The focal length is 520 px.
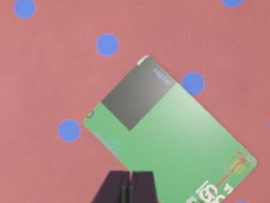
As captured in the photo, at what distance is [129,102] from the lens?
0.956 feet

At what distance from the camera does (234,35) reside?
0.923ft

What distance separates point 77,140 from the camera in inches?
11.73

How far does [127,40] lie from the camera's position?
29.0cm

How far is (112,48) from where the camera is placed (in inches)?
11.49

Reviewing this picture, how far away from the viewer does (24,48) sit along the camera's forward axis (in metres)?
0.30

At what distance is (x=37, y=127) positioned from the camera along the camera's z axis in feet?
0.99
